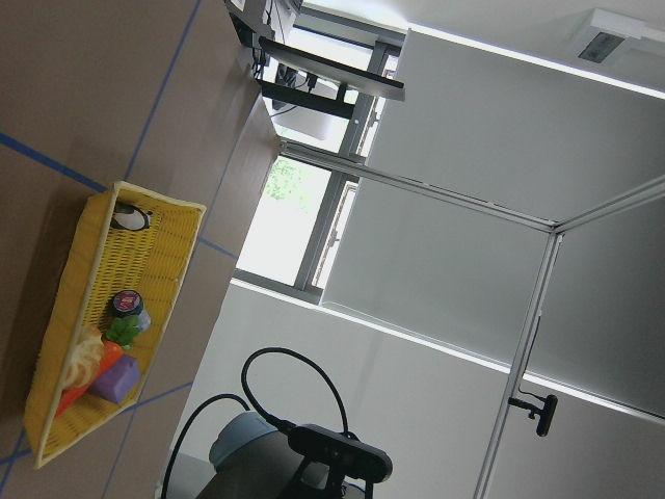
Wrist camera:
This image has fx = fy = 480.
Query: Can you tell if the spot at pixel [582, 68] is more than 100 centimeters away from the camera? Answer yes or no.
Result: Yes
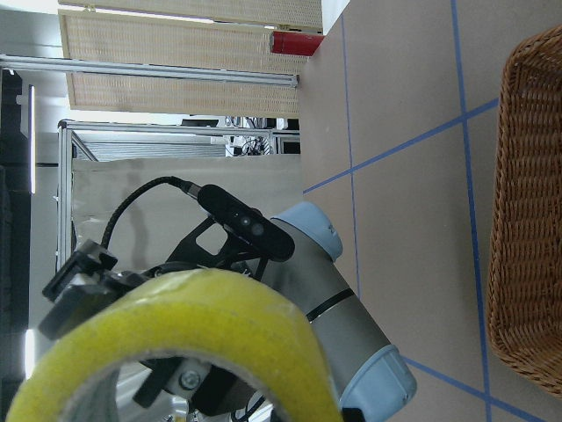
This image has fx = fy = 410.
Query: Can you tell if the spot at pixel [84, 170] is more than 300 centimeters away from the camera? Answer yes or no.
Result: No
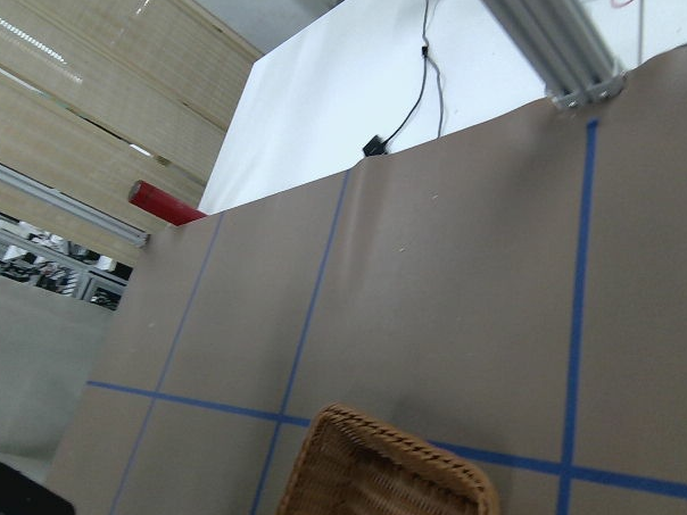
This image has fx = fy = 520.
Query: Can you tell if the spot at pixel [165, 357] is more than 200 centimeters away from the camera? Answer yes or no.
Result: No
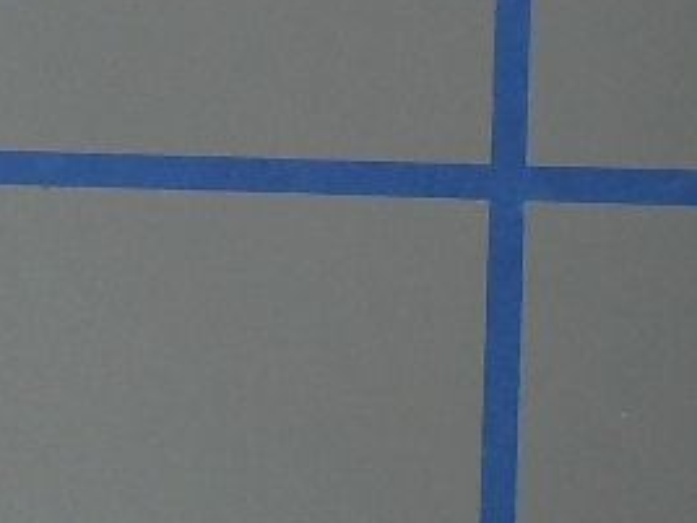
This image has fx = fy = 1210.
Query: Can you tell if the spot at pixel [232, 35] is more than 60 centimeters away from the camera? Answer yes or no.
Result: No
